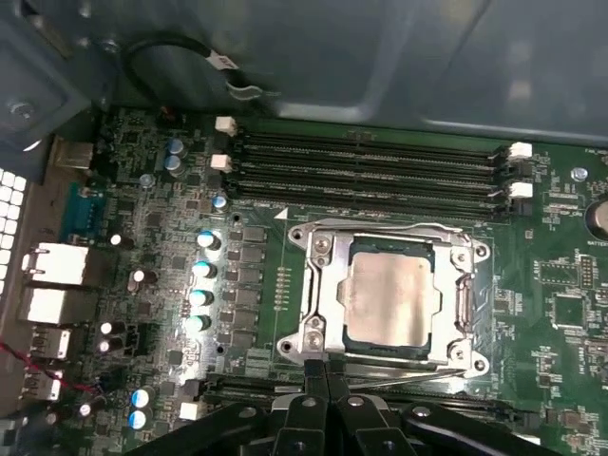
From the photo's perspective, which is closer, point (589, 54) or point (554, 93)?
point (589, 54)

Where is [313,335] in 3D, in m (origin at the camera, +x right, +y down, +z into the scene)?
(0.006, 0.049, 0.179)

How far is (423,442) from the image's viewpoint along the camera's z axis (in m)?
0.103

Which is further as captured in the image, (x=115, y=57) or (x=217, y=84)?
(x=217, y=84)

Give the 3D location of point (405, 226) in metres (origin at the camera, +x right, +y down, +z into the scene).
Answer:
(0.052, -0.003, 0.191)

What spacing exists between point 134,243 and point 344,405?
135mm

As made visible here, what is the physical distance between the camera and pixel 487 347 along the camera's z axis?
0.602 ft

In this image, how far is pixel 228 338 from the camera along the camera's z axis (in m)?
0.183

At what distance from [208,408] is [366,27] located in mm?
168

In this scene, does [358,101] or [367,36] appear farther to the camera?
[358,101]

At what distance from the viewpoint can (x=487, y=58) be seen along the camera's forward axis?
5.70 inches

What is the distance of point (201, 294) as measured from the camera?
7.08 inches

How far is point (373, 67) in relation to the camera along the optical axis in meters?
0.159

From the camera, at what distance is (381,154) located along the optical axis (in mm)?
198

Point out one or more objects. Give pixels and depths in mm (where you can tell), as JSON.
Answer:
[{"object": "cpu cover", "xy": [321, 285], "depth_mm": 184}, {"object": "thin wire locking lever", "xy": [418, 378]}]

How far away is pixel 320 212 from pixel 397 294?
5.6 cm

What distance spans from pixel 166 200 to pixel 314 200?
0.077m

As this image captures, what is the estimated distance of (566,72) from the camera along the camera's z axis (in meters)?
0.148
